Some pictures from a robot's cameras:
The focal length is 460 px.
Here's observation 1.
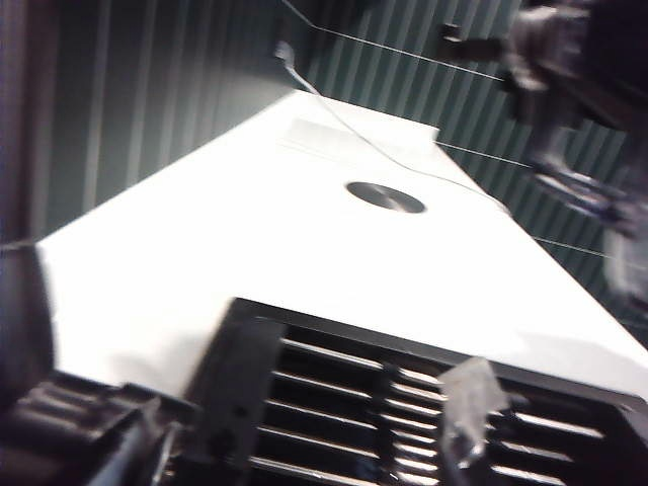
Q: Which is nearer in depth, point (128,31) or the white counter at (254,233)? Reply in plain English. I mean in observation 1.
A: It looks like point (128,31) is nearer.
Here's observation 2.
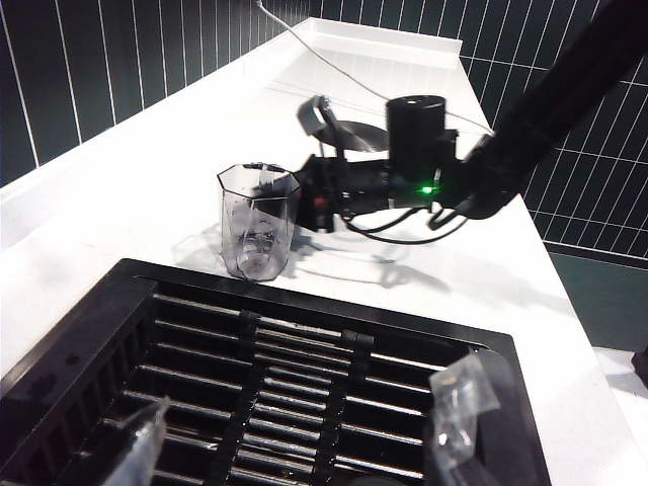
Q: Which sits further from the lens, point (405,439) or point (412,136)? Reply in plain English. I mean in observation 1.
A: Point (412,136) is farther.
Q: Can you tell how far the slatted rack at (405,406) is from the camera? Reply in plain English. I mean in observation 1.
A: Maybe 39.5 cm.
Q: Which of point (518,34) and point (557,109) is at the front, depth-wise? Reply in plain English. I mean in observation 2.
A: Point (557,109) is in front.
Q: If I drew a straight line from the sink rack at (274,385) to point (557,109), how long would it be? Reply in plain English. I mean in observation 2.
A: approx 35.8 cm
